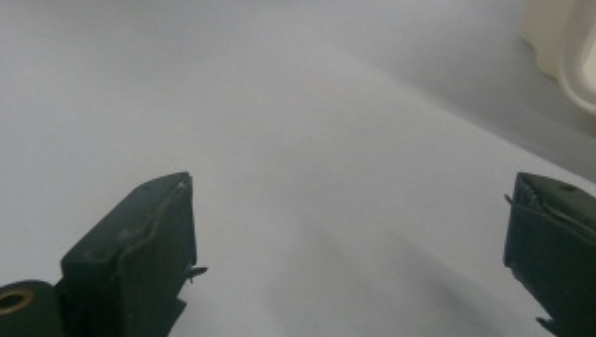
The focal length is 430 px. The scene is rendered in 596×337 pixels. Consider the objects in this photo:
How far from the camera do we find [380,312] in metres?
0.12

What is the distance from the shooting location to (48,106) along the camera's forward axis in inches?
7.18

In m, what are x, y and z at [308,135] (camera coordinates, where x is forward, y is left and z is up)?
(0.161, -0.004, 0.012)

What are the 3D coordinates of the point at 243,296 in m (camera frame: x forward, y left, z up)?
(0.128, 0.016, -0.038)

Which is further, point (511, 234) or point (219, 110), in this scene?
point (219, 110)

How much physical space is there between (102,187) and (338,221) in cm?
8.5

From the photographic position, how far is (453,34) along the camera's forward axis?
0.19m

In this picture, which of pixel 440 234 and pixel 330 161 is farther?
pixel 330 161

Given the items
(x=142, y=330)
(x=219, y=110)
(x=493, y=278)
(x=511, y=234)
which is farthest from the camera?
(x=219, y=110)

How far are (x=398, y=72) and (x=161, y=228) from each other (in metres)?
0.13

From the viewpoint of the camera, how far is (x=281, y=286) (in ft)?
0.42

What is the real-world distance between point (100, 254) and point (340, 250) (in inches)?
3.18

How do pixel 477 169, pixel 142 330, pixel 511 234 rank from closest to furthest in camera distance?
pixel 142 330
pixel 511 234
pixel 477 169

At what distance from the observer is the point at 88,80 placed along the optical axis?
0.623 feet

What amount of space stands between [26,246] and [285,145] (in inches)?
3.64

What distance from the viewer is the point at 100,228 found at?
0.07 meters

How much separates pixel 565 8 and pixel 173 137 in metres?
0.14

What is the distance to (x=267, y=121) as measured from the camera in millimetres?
167

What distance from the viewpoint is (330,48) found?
7.38 inches

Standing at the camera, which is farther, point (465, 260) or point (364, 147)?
point (364, 147)

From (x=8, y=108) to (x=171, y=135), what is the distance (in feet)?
0.25

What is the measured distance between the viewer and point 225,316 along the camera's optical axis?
0.409 feet

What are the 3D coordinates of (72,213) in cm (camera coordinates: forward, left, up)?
(15.0, 7.7, -1.5)
